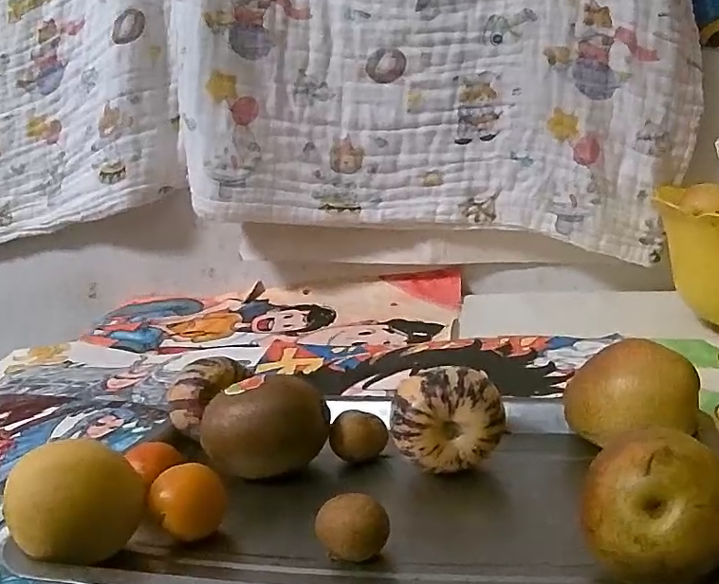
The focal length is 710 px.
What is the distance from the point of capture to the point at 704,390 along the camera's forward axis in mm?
394

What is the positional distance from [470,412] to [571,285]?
1.209 ft

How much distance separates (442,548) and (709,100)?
0.503 m

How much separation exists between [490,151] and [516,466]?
0.362m

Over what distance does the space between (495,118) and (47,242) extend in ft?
1.665

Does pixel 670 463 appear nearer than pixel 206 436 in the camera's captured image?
Yes

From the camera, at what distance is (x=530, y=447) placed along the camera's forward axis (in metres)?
0.340

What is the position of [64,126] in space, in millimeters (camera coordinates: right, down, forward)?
(-322, -189, 714)

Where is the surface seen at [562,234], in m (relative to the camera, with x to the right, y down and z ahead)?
(0.176, -0.053, 0.606)

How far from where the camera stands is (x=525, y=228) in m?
0.618

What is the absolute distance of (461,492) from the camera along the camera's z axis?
303 mm

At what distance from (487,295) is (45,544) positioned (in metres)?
0.481

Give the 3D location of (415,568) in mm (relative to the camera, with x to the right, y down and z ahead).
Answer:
(20, 102, 248)

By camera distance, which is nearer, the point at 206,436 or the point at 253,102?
the point at 206,436

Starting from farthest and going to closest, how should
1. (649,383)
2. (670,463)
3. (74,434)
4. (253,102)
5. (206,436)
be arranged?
(253,102) → (74,434) → (206,436) → (649,383) → (670,463)

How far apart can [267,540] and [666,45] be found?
19.87 inches

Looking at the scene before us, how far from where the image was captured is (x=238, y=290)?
0.728 m

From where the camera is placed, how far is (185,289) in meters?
0.742

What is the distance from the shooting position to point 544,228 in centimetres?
61.1

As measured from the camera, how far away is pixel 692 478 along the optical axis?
18.5cm

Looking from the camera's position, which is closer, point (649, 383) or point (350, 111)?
point (649, 383)

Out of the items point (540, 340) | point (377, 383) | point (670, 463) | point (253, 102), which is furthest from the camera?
point (253, 102)

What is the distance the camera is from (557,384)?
43.1 cm
